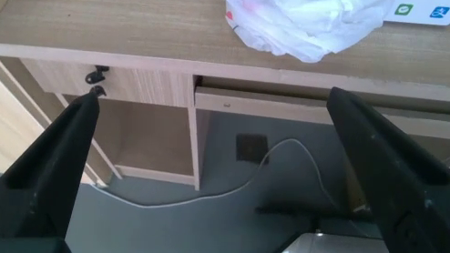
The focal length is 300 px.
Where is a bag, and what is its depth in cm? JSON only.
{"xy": [306, 22], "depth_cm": 29.3}
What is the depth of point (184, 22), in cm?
44.9
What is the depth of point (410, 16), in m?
0.420
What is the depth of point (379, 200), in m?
0.095
